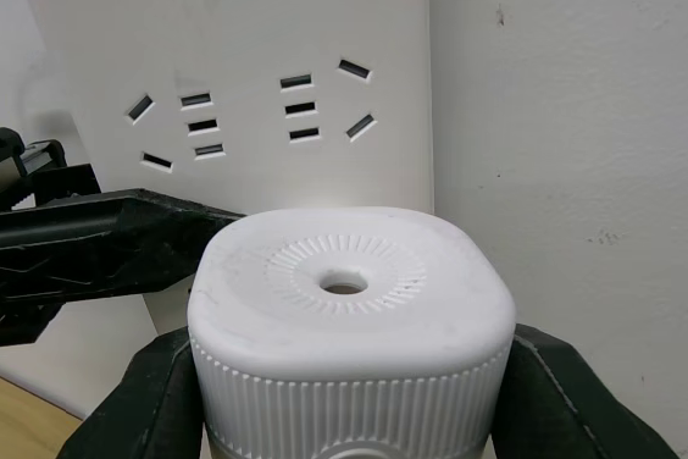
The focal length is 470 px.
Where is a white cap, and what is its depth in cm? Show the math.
Location: (350, 403)
Endpoints: (198, 368), (503, 368)
Size in pixels = 503 - 198 = 305 px
Actual size ≈ 5.0 cm
Depth = focal length * actual size / size in pixels = 470 * 5.0 / 305 = 7.7 cm
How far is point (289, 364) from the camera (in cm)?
6.9
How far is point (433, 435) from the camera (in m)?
0.075
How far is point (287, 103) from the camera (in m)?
0.118
